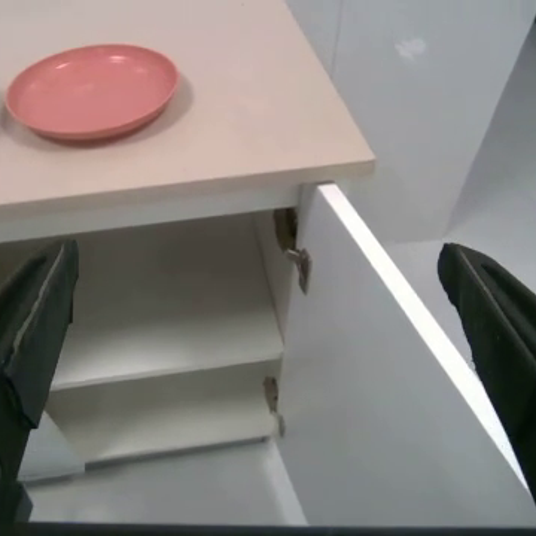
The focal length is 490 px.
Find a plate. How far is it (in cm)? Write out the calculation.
Pixel: (94, 91)
Edges: (8, 92), (173, 92)
Apparent span = 173 - 8 = 165 px
Real span ~ 16.8 cm
Depth = focal length * real span / apparent span = 490 * 16.8 / 165 = 49.9 cm
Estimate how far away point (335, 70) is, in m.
1.046
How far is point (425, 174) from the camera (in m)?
1.343
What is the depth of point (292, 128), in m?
0.491
